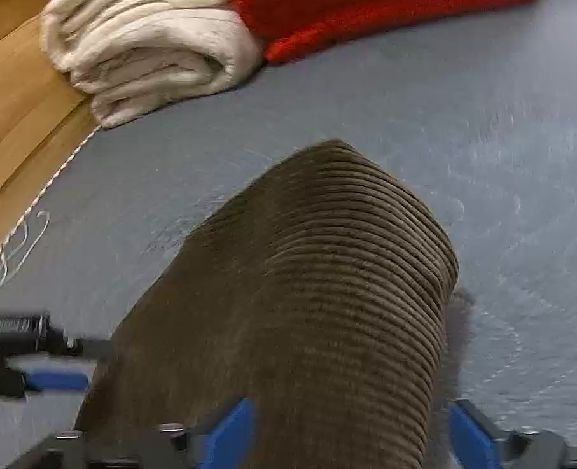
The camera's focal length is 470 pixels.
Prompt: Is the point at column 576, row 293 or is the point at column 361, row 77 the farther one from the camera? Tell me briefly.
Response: The point at column 361, row 77.

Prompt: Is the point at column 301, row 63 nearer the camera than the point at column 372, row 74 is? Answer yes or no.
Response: no

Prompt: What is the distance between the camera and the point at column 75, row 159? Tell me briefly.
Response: It's roughly 117.2 centimeters from the lens.

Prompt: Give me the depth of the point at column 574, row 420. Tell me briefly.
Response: I'd say 25.2 centimeters.

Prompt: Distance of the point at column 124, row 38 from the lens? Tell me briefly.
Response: 94.3 centimeters.

